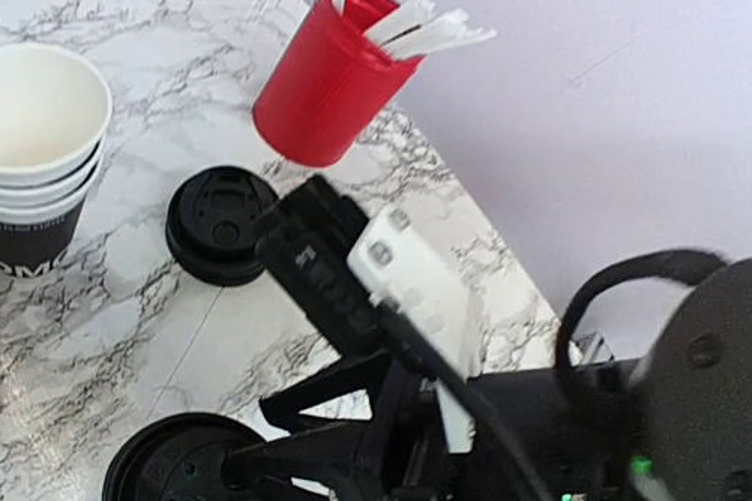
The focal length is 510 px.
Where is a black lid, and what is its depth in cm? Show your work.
Pixel: (216, 207)
Edges: (207, 283), (229, 167)
Apparent size = √((229 − 207)² + (283 − 167)²) = 118 px
True size ≈ 9.0 cm
Distance = focal length × true size ÷ apparent size = 510 × 9.0 ÷ 118 = 38.9 cm
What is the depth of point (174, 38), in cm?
49.0
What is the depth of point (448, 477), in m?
0.14
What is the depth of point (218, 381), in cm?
34.3
